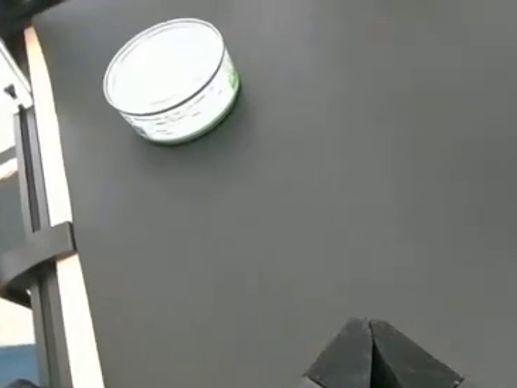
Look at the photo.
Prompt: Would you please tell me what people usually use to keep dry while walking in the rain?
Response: An umbrella or a raincoat

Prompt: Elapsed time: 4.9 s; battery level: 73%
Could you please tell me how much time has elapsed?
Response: 4.9 s

Prompt: Edge to edge, how wide is the tin @ x=172, y=80?
Response: ~82 millimeters.

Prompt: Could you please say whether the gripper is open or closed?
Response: It looks closed

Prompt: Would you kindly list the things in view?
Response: A can, a dark grey surface, black gripper fingertips, a black bracket at the left edge

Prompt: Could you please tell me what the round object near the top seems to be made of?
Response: Metal, with a paper-like label

